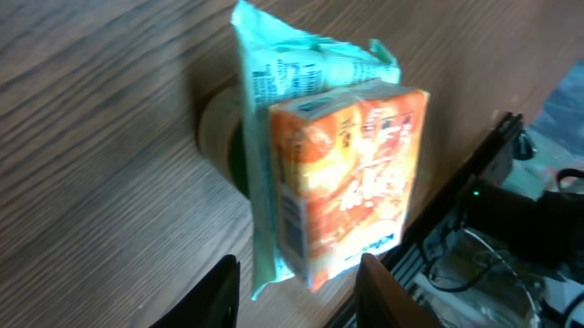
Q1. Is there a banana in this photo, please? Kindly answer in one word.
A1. No

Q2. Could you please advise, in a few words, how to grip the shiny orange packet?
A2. Gently, without crushing it.

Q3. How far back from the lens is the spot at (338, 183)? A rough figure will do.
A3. About 10 centimetres.

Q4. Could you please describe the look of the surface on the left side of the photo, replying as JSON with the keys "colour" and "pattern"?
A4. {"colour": "greyish brown", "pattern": "streaky wood grain"}

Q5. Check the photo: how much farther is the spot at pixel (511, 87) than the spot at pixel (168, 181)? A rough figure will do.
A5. About 22 centimetres.

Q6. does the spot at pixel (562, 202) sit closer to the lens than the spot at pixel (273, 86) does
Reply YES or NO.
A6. NO.

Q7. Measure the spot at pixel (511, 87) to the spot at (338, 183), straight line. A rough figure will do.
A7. About 45 centimetres.

